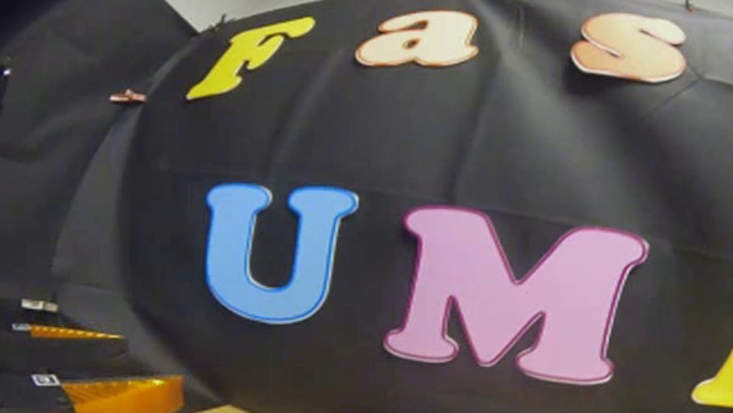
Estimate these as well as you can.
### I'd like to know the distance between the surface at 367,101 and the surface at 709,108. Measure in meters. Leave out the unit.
0.660

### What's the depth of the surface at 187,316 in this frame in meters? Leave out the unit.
0.804

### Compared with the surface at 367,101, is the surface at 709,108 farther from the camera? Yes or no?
No

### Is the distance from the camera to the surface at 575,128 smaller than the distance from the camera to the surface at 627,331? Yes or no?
No

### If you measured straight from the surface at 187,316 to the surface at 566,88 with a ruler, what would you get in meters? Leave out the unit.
0.914

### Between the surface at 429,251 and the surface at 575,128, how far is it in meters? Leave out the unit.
0.352

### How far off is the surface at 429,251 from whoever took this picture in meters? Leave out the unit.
0.652

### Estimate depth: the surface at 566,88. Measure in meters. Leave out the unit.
0.666

